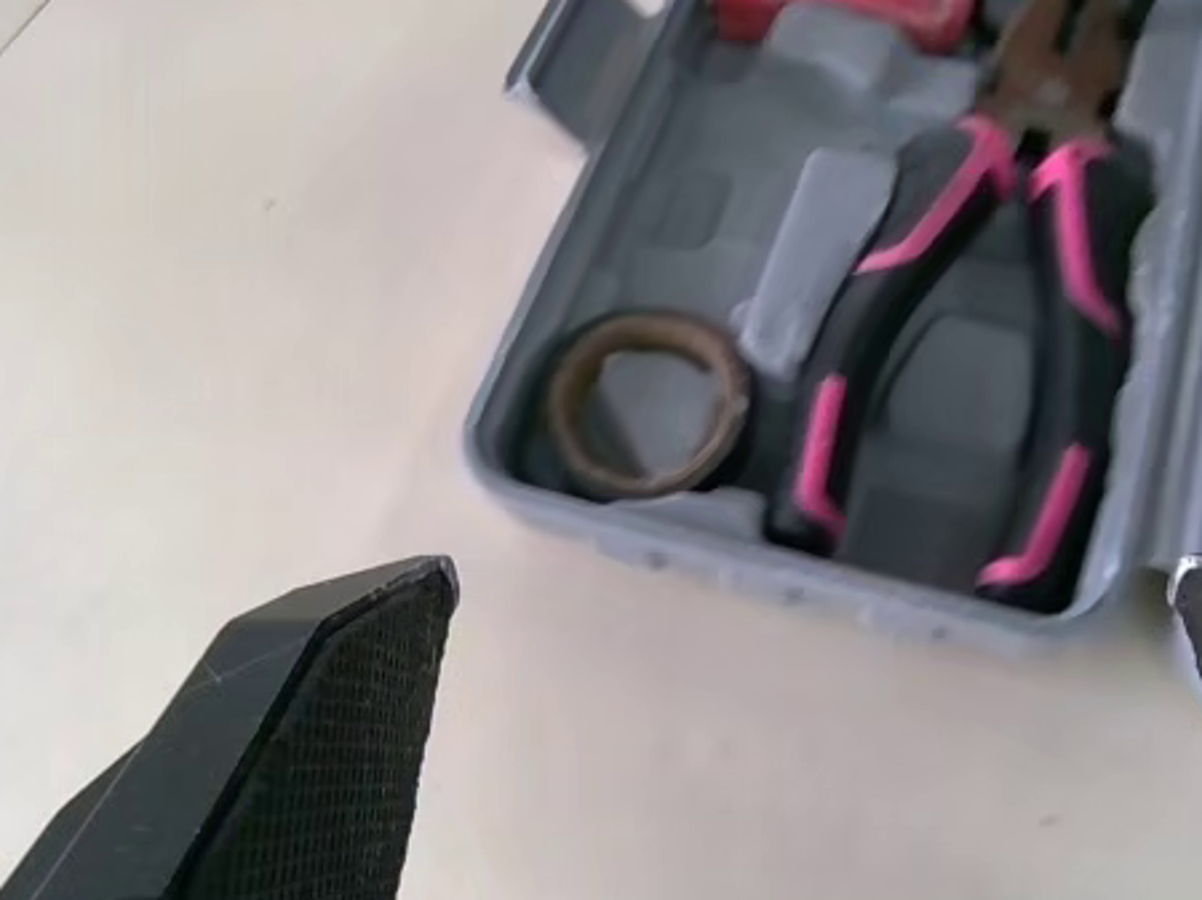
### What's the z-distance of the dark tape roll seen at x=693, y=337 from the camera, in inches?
8.2 inches.

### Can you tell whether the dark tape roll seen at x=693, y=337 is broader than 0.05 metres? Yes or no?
No.

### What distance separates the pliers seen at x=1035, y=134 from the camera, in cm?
21.9 centimetres.

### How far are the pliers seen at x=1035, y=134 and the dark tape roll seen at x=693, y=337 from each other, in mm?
86 millimetres.

